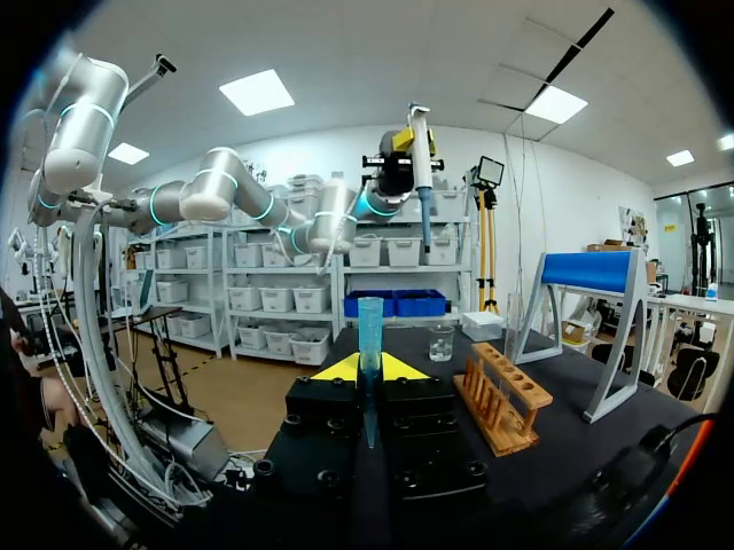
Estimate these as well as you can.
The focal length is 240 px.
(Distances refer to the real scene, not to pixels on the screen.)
> Point (x=207, y=385) is how far from point (x=166, y=272)? No need to be exact.
about 1.6 meters
> Of point (x=406, y=287) and point (x=421, y=248), which one is farther from the camera?
point (x=406, y=287)
> Tell me how far into the scene point (x=260, y=151) sits, measured from the camera. No need to be exact.
about 2.6 meters
> Estimate the distance from the camera to point (x=284, y=94). No need to be exact.
about 1.8 meters
